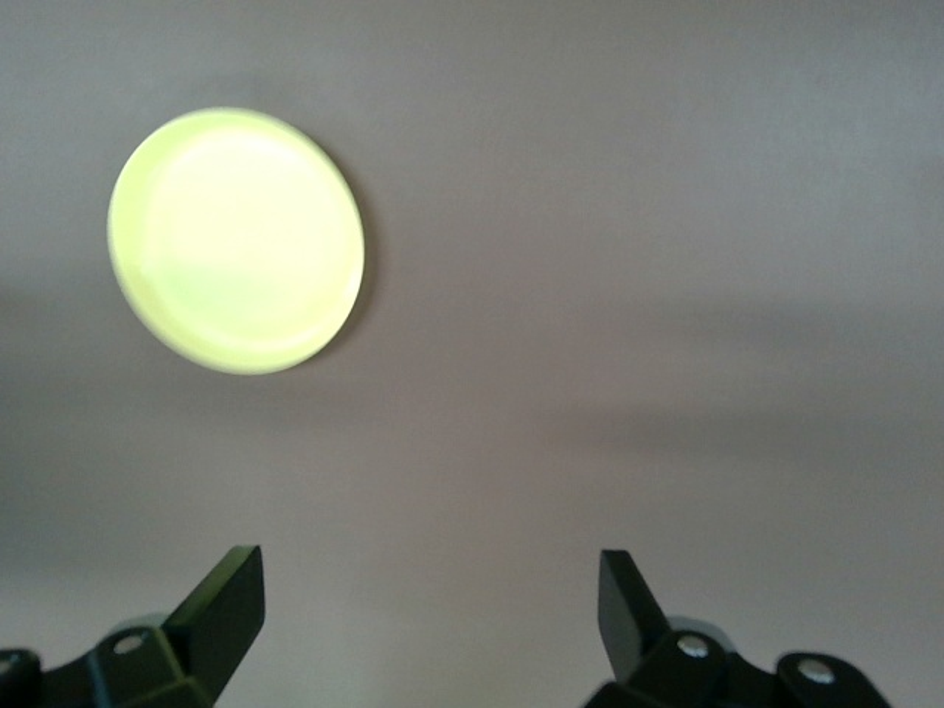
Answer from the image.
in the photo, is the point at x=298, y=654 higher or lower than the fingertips The point at x=298, y=654 is lower in the photo.
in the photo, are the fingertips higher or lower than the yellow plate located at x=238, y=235 The fingertips are lower in the photo.
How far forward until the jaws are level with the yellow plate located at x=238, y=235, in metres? 0.274 metres in the pointing direction.
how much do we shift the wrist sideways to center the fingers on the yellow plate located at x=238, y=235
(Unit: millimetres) Probably 162 millimetres to the left.
